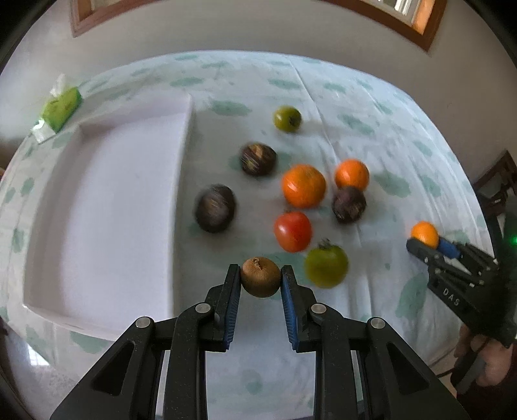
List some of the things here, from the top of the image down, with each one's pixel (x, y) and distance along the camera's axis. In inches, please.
- green tomato: [286, 119]; 8.7 in
- dark purple fruit: [257, 159]; 7.5 in
- dark purple fruit: [349, 204]; 6.9 in
- dark purple fruit: [215, 210]; 6.1 in
- red tomato: [293, 230]; 6.1 in
- green tomato: [326, 265]; 5.5 in

